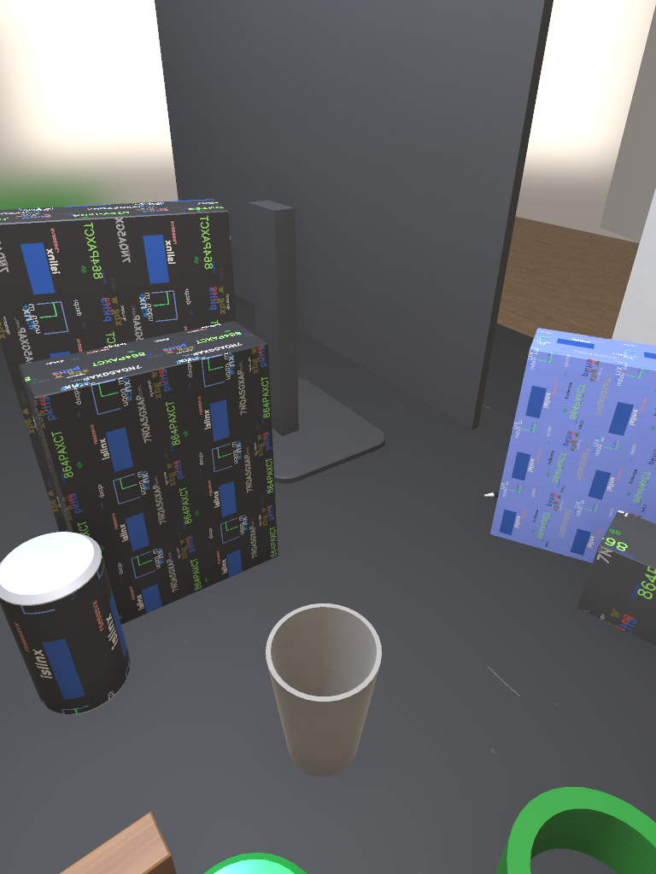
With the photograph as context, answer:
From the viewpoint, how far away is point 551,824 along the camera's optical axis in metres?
0.322

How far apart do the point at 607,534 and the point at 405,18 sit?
42.5 cm

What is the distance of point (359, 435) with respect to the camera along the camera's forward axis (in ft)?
2.376

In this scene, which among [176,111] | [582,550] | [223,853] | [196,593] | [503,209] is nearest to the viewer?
[223,853]

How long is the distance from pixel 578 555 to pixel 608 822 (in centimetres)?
26.7

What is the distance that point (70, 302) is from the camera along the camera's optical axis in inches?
18.63

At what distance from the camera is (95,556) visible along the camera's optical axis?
14.93 inches

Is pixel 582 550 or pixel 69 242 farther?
pixel 582 550

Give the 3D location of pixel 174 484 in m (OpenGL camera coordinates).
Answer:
(-0.120, -0.037, -0.445)

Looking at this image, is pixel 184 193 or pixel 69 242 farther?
pixel 184 193

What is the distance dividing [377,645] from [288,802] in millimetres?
121

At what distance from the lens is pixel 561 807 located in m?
0.318

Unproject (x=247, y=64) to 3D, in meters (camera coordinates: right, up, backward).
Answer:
(-0.083, 0.385, -0.587)

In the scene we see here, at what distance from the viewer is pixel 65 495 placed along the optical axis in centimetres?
39.8

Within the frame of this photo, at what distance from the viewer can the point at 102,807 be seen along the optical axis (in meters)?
0.360

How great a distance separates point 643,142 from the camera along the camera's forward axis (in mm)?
4365

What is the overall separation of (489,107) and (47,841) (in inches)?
21.16
